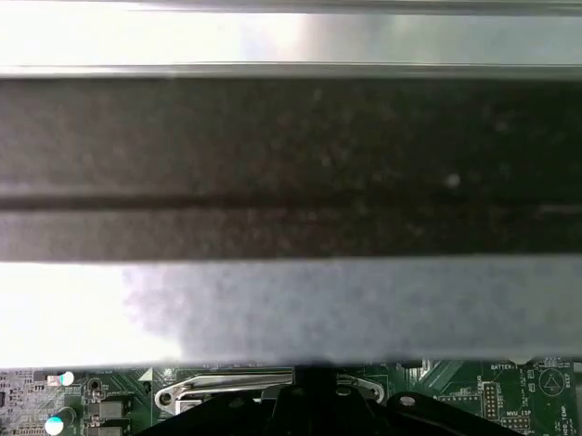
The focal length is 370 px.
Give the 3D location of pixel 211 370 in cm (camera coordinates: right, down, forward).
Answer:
(-3.6, 6.9, 16.4)

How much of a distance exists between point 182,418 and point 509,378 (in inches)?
6.03

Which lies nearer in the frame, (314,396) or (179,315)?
(179,315)

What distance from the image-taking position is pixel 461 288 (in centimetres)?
7.0

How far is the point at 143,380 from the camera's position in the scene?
0.16 metres

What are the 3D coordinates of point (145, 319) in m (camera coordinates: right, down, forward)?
(-0.027, 0.019, 0.068)

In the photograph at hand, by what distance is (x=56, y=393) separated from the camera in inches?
6.37

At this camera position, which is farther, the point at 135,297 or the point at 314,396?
the point at 314,396

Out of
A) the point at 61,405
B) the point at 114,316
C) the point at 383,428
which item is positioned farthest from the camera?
the point at 61,405

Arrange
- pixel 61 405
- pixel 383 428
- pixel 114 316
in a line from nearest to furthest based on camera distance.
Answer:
pixel 114 316 → pixel 383 428 → pixel 61 405

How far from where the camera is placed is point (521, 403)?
16.8 centimetres

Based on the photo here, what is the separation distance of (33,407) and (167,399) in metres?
0.06

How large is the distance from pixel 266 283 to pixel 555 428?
0.18 m

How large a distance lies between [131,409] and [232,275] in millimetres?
134

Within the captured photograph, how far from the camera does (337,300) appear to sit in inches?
2.73

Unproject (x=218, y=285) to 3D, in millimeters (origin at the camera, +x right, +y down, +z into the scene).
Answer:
(-14, 13, 69)

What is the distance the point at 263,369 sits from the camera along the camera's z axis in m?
0.16

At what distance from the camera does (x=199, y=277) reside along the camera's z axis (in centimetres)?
6.9

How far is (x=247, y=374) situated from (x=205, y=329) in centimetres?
10.7

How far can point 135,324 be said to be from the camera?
0.07 meters

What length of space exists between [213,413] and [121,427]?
9.3 centimetres

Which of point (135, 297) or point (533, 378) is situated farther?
point (533, 378)

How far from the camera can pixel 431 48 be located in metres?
0.21
